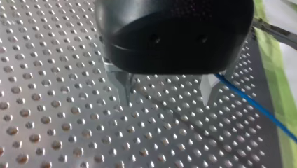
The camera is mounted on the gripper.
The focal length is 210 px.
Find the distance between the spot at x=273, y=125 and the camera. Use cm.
31 cm
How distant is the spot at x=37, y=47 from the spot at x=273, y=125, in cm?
33 cm
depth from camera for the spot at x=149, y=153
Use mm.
221 mm
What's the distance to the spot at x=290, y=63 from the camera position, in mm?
428 mm
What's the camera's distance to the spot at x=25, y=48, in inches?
10 in
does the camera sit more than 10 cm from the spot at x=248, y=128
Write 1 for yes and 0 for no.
1
